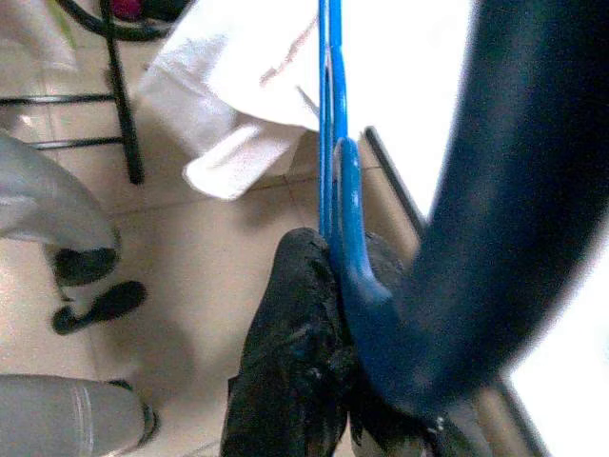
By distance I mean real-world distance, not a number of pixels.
how far apart point 106,162 and point 516,283
Tell me briefly. -> Looks like 39.8in.
Is point 374,407 at a shallower depth than point 106,162? Reply YES or NO. -> YES
Point 378,422 and point 140,301: how much farther off is the second one? Answer in a sentence. -> That's about 27.0in.
How far is it from point 117,168 over to point 140,301? Tell me briefly. -> Somewhere around 13.9in.
Which is farther away in this picture, point 117,168 or point 516,283? Answer in a sentence. -> It's point 117,168.
Let me know the depth of point 326,291. Answer in a sentence. -> Its depth is about 2.5in.
